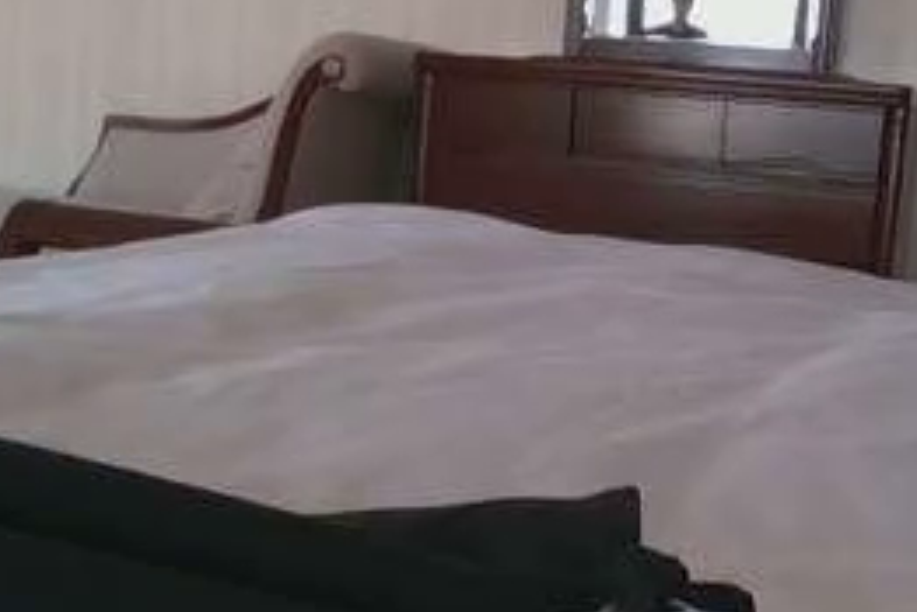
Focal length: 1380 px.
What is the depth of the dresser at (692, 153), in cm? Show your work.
Actual size ≈ 114.1 cm
Edge pixels: (417, 116), (899, 181)
Apparent size = √((899 − 417)² + (181 − 116)²) = 486 px
Depth = focal length × actual size / apparent size = 1380 × 114.1 / 486 = 324.0 cm
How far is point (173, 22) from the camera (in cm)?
401.2
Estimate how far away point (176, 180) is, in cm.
386.3
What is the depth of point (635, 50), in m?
3.571
